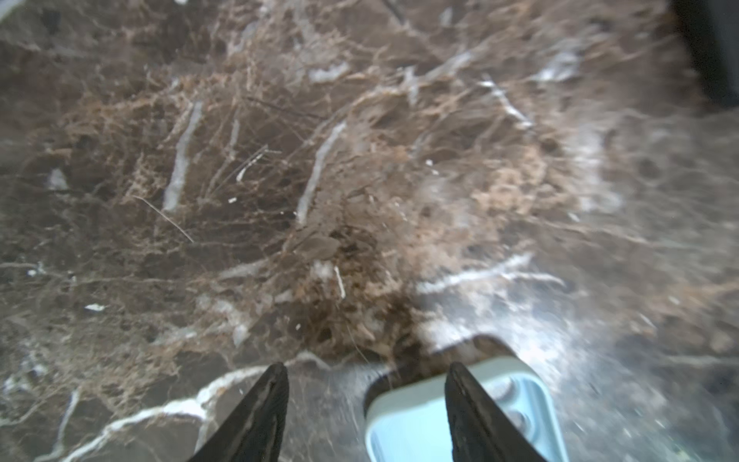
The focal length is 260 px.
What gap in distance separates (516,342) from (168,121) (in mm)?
165

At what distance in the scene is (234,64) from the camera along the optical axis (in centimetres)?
9.9

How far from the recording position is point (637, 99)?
101 mm

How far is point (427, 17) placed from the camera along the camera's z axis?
0.098 metres

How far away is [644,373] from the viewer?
4.37 inches

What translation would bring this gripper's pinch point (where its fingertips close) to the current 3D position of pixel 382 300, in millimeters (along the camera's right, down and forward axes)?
(8, -24, 14)

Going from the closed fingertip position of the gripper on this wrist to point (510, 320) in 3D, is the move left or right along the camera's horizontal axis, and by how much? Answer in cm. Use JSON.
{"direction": "right", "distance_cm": 6.2}

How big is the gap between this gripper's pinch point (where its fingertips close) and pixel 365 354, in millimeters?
16

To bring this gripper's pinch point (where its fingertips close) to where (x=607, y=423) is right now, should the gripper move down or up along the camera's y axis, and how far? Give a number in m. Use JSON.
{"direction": "down", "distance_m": 0.028}

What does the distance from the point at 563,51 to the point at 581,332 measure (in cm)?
10.6

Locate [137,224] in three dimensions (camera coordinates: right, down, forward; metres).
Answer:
(-0.093, -0.002, 0.105)

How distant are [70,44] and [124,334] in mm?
109

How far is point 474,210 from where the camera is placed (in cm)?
10.5

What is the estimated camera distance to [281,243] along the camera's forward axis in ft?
0.348

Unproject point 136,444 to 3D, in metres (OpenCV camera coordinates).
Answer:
(-0.102, 0.088, 0.114)

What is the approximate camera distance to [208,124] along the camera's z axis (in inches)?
3.99

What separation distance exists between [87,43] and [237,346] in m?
0.125

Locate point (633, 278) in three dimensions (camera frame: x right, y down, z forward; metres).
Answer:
(0.111, 0.019, 0.107)

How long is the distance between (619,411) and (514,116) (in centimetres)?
12.8

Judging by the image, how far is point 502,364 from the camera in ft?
0.353

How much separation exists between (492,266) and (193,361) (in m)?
0.132

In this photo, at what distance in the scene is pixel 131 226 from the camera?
105 mm
